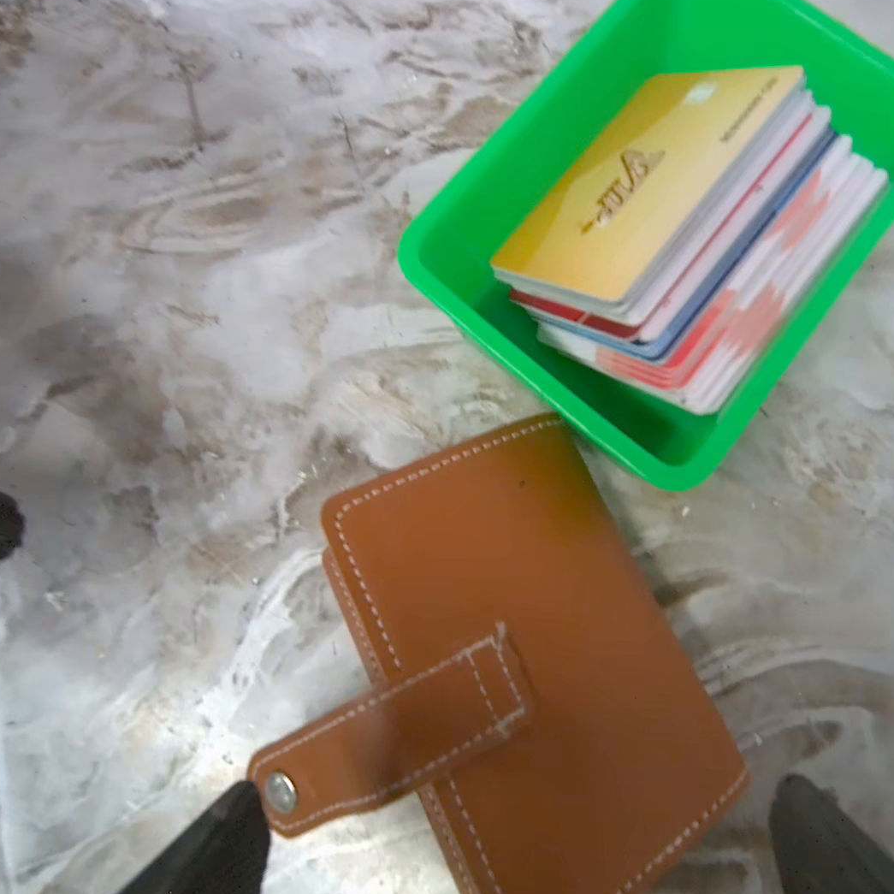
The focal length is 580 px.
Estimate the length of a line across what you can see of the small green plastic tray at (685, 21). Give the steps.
Real span: about 9.3 cm
Edges: (531, 96), (827, 310)
Apparent span = sqrt((827 - 531)^2 + (310 - 96)^2) = 365 px
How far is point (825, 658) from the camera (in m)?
0.16
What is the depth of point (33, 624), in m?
0.17
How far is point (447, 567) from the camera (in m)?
0.14
